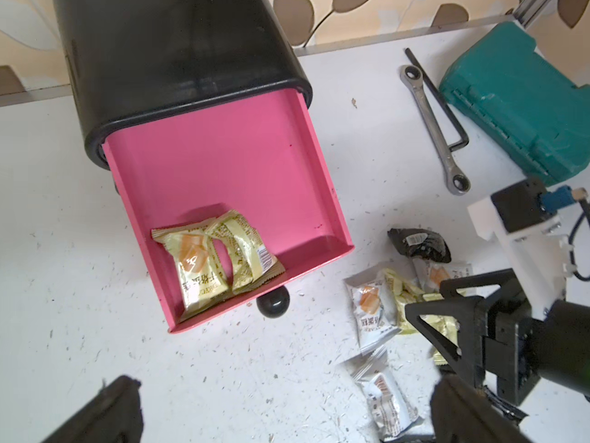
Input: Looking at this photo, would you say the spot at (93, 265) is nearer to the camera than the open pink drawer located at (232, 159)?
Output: no
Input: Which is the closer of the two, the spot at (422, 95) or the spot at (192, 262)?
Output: spot at (192, 262)
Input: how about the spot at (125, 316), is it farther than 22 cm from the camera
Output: yes
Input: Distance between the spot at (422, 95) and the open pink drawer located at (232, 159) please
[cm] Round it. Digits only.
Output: 38
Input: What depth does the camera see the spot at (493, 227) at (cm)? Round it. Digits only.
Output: 23
